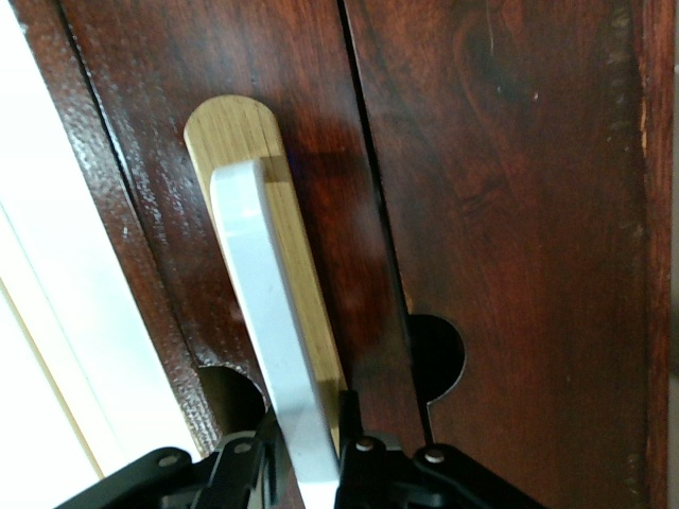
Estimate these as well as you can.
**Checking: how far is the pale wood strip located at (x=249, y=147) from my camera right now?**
13.3 centimetres.

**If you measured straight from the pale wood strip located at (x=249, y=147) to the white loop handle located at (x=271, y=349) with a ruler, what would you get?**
6.4 centimetres.

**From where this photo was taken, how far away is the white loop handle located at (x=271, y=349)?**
12.2 centimetres.

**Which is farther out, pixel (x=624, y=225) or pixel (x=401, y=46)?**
Pixel (x=624, y=225).

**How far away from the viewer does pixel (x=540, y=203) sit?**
15.4 centimetres.

